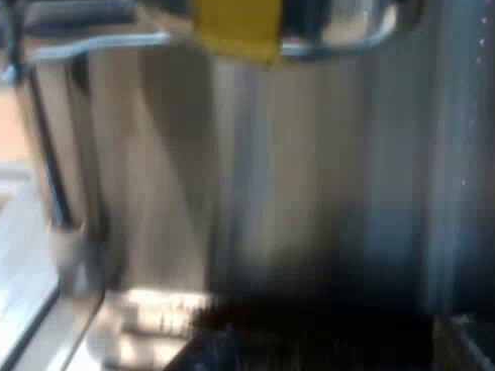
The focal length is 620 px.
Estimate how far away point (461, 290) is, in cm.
23.6
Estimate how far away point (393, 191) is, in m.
0.217
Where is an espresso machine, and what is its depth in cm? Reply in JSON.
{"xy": [374, 187], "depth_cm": 21.7}
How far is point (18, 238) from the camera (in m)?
0.291
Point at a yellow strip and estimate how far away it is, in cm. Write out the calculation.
Position in the image: (237, 23)
Edges: (195, 26), (279, 26)
Size in pixels = 279 - 195 = 84 px
Real size ≈ 1.4 cm
Distance from the camera = focal length × real size / size in pixels = 620 × 1.4 / 84 = 10.3 cm
